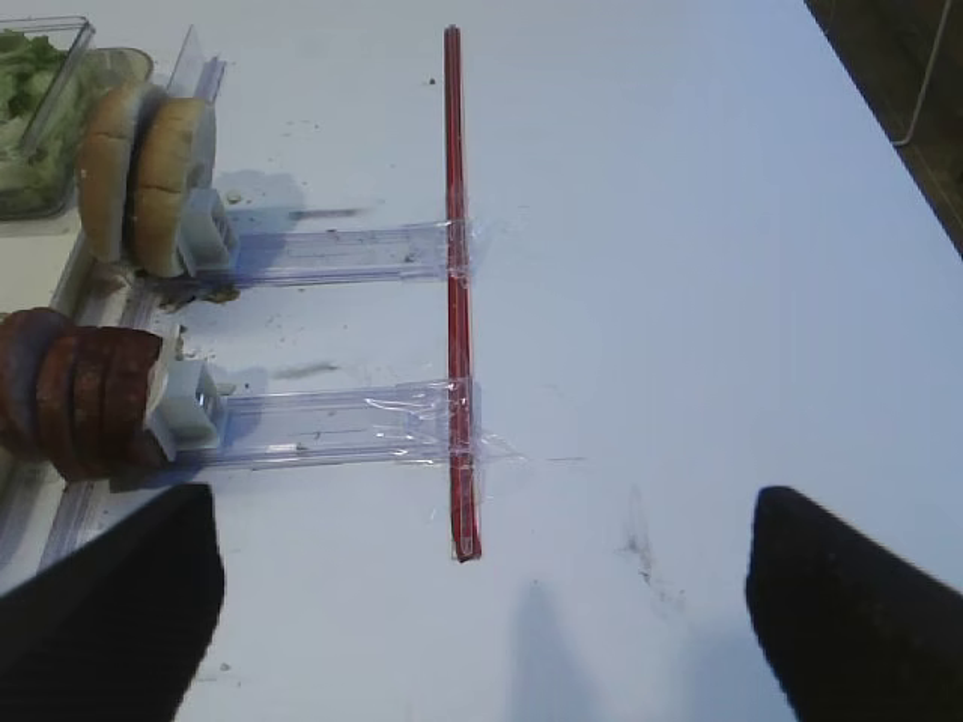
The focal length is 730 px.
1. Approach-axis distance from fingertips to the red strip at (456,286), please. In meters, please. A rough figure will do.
0.25 meters.
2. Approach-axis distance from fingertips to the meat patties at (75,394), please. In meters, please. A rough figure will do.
0.14 meters.
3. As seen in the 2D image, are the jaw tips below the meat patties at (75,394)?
Yes.
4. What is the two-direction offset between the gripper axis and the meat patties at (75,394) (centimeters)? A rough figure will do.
Left by 14 centimeters / down by 4 centimeters.
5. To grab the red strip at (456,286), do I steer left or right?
Left.
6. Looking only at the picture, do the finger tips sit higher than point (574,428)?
No.
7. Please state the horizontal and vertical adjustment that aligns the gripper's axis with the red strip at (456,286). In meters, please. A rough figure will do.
Left by 0.01 meters / down by 0.04 meters.
